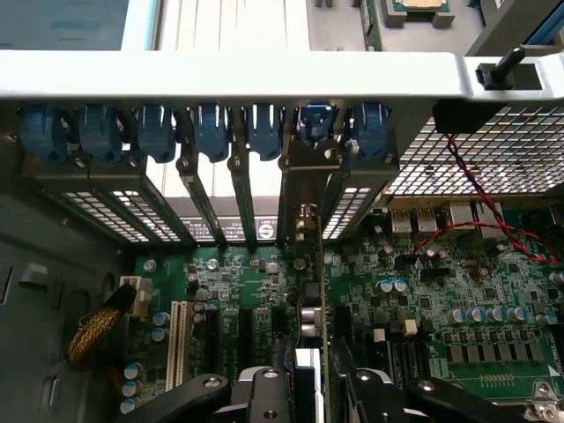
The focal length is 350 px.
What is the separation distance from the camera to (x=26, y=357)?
0.457 ft

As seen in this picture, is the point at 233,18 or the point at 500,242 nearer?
the point at 500,242

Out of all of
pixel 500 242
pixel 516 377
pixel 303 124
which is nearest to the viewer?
pixel 303 124

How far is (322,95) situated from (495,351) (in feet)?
0.69

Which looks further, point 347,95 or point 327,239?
point 327,239

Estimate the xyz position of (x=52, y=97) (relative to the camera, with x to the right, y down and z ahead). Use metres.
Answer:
(-0.065, -0.034, 0.097)

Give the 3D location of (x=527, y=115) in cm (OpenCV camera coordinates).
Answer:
(10.1, -4.1, 14.1)

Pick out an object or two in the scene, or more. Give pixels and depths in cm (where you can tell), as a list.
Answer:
- gpu (306, 309)
- blue clip (315, 118): 13.4 cm
- green motherboard (457, 291): 23.4 cm

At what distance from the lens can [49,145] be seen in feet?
0.41

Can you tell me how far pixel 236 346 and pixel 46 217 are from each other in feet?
0.42

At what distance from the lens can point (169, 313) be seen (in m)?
0.22

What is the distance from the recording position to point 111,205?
16.2 cm

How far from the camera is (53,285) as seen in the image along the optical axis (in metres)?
0.16

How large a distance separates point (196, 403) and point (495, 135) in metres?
0.16

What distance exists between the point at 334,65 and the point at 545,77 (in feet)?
0.22

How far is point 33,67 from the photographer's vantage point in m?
0.10

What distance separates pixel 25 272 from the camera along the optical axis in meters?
0.14

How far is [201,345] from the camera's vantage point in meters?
0.22
